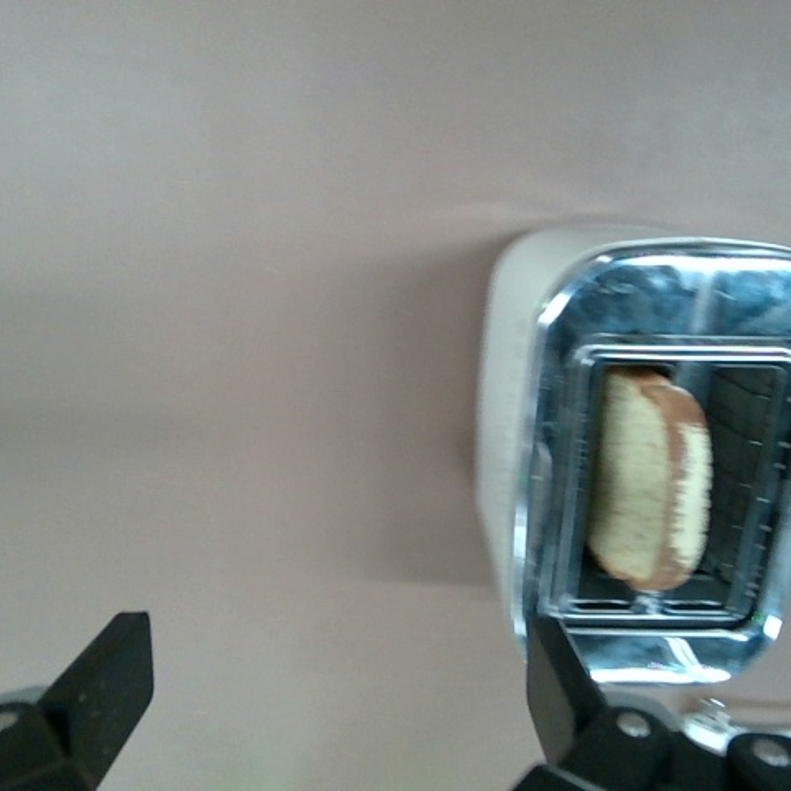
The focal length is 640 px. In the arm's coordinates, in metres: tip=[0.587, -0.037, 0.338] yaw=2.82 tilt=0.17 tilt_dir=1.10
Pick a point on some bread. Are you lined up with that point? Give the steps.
Bread: pixel (648, 478)
Spot straight below the gripper: (379, 352)
Gap right in the picture ≈ 0.131 m
Gap up in the picture ≈ -0.019 m
Picture right, in the arm's axes = (cos(yaw), sin(yaw)) = (cos(2.82), sin(2.82)) = (-0.949, 0.316)
Picture up, in the arm's axes = (-sin(yaw), cos(yaw)) = (-0.316, -0.949)
Move = gap right · picture right + gap up · picture up = 0.131 · (-0.949, 0.316) + (-0.019) · (-0.316, -0.949) = (-0.118, 0.059) m
Goal = tip + move = (0.587, -0.037) + (-0.118, 0.059) = (0.469, 0.022) m
Length of the move = √((-0.118)² + 0.059²) = 0.132 m
Lined up (within 0.02 m)? 0.132 ≥ 0.02, so no
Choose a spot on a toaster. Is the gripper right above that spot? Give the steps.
Toaster: pixel (681, 279)
Spot straight below the gripper: (379, 352)
Gap right in the picture ≈ 0.145 m
Gap up in the picture ≈ 0.072 m
Picture right, in the arm's axes = (cos(yaw), sin(yaw)) = (cos(2.82), sin(2.82)) = (-0.949, 0.316)
Picture up, in the arm's axes = (-sin(yaw), cos(yaw)) = (-0.316, -0.949)
Move = gap right · picture right + gap up · picture up = 0.145 · (-0.949, 0.316) + 0.072 · (-0.316, -0.949) = (-0.160, -0.023) m
Goal = tip + move = (0.587, -0.037) + (-0.160, -0.023) = (0.427, -0.060) m
Length of the move = √((-0.160)² + (-0.023)²) = 0.162 m
Lined up (within 0.02 m)? 0.162 ≥ 0.02, so no
